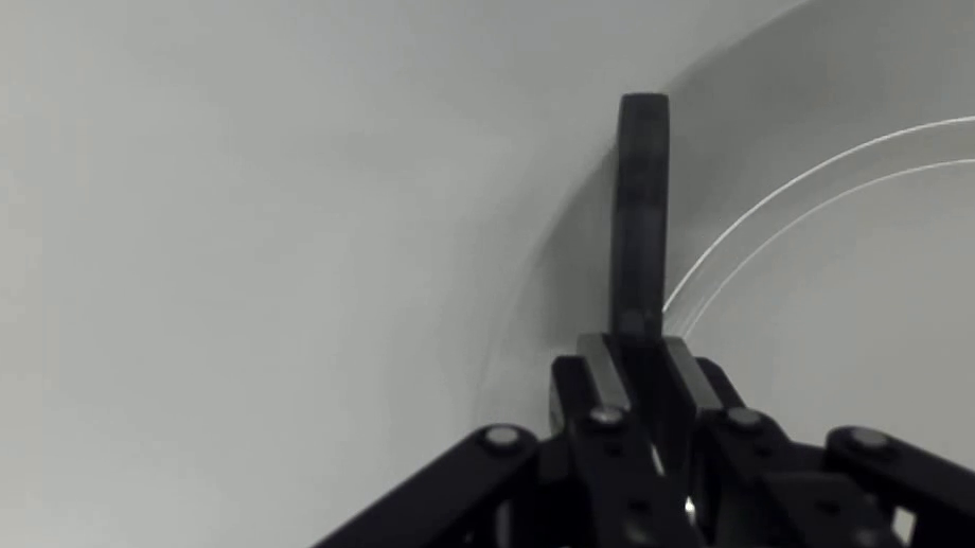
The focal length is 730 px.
will need to grip the dark handle, how wide is it
1.2 cm.
Depth to the dark handle, please.
16.2 cm.
how big is the dark handle lengthwise
5.6 cm.
